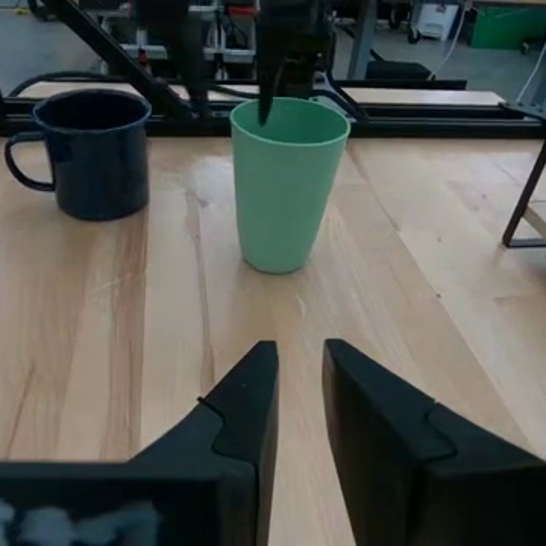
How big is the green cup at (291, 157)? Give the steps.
Physical span ≈ 13.4 cm
Endpoints: (288, 98), (298, 268)
Span in the image = sqrt((298 - 288)^2 + (268 - 98)^2) = 170 px
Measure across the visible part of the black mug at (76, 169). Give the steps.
Physical span ≈ 11.8 cm
Endpoints: (75, 217), (79, 91)
Span in the image = sqrt((79 - 75)^2 + (217 - 91)^2) = 126 px
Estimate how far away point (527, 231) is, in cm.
47.3
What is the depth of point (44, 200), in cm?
47.0
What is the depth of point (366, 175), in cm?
55.2
